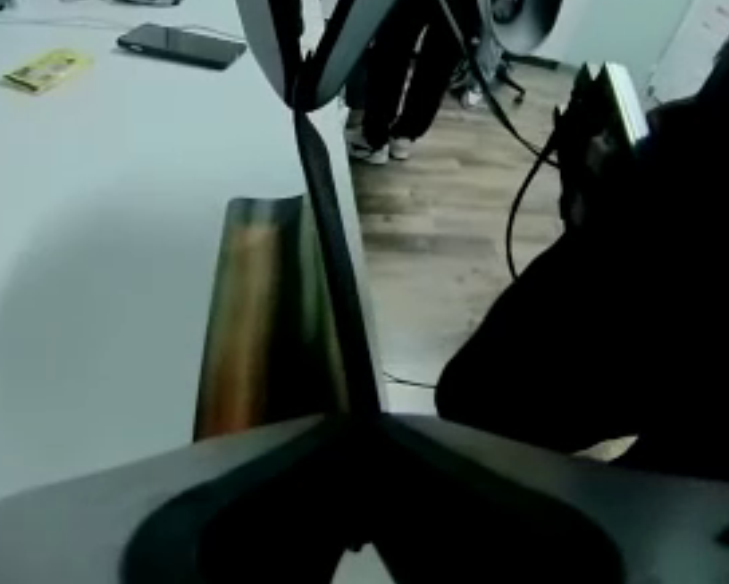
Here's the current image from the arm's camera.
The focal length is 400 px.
[request] How far does the camera sit from the spot at (60, 239) in cm? Just the number.
[reply] 25.3
[request] distance from the spot at (403, 261) to the spot at (25, 446) in cm? Just the number.
[reply] 128.4
[request] Can you tell me which is farther away, the spot at (68, 400) or the spot at (403, 261)?
[reply] spot at (403, 261)
[request] What's the spatial distance between the spot at (631, 62) and the spot at (68, 400) in cm? Just the number.
[reply] 451.4
[request] Ranking the spot at (448, 194) and the spot at (22, 68) by distance from the camera, which comes out farther?
[reply] spot at (448, 194)
[request] In the actual world, the spot at (60, 239) is how far from the spot at (22, 68) in cm? Just the number.
[reply] 31.5
[request] The spot at (25, 446) or the spot at (631, 62), farther from camera?
[reply] spot at (631, 62)
